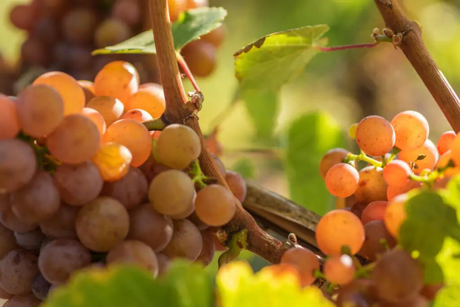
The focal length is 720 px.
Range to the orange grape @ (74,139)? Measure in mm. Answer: 184 mm
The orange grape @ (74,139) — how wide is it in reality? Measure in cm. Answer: 1.4 cm
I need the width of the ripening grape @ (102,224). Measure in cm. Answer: 1.5 cm
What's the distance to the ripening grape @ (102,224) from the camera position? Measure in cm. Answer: 18.8 cm
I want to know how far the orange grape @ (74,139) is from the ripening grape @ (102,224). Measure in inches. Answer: 0.9 in
